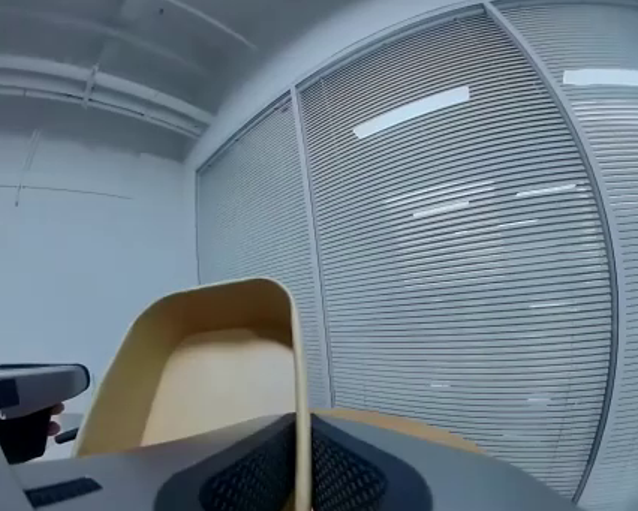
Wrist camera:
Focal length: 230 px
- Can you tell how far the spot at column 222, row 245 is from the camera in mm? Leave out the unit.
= 1337
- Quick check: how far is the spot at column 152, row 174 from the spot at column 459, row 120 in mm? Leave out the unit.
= 1950
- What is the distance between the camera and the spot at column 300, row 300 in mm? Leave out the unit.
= 956
